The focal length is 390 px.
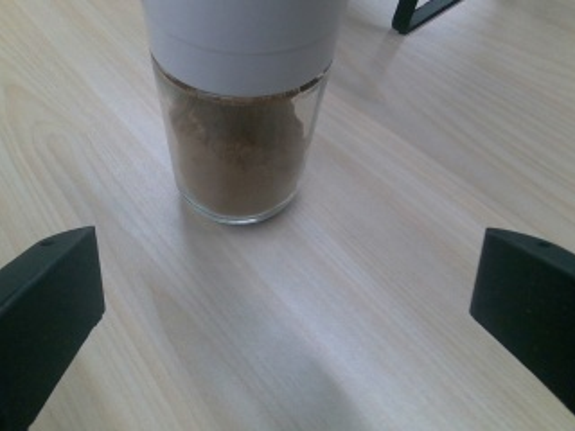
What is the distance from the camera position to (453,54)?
1.137 ft

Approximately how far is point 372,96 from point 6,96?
24.8 cm

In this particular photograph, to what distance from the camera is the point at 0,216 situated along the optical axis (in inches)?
7.32

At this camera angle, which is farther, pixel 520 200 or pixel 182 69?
pixel 520 200

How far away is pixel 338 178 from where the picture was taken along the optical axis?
0.243 meters

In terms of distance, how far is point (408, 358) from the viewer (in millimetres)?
189

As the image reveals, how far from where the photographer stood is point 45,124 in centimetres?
22.2

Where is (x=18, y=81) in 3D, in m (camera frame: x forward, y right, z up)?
(0.237, -0.175, 0.087)

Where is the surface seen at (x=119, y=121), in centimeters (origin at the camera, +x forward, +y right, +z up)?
(23.5, -10.5, 5.9)

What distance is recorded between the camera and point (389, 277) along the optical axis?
212 millimetres

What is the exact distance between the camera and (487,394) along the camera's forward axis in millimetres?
188

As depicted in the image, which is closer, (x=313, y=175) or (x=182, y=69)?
(x=182, y=69)

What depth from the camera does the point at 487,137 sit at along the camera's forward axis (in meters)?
0.290

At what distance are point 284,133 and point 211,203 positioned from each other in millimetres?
58

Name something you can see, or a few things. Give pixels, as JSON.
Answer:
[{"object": "glass jar", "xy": [241, 135]}]

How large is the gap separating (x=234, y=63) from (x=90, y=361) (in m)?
0.135

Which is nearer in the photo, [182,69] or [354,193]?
[182,69]

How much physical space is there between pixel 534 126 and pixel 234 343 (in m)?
0.274
